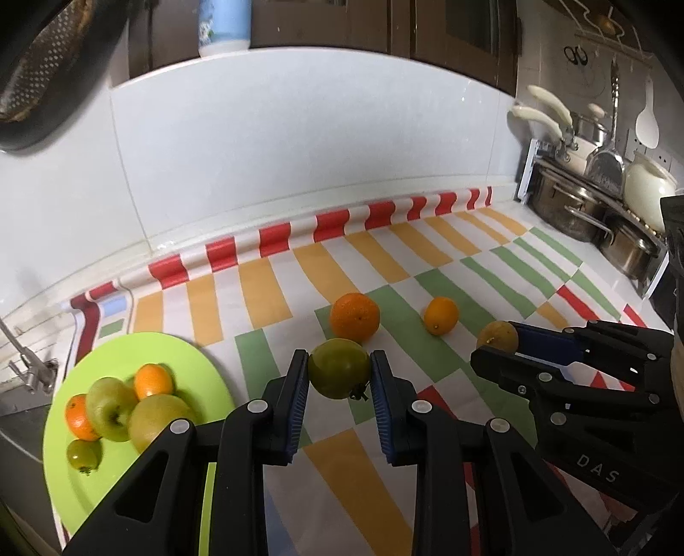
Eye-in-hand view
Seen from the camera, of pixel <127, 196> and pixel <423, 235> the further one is pixel <423, 235>.
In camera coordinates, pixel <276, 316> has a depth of 24.3 centimetres.
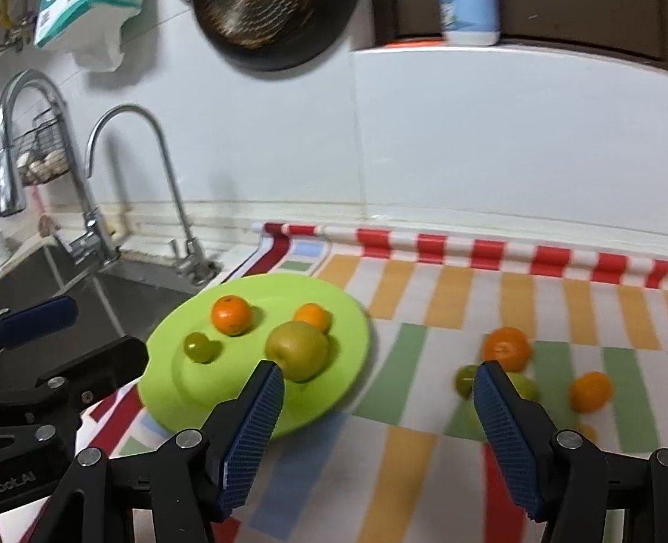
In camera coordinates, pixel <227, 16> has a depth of 33.2 centimetres.
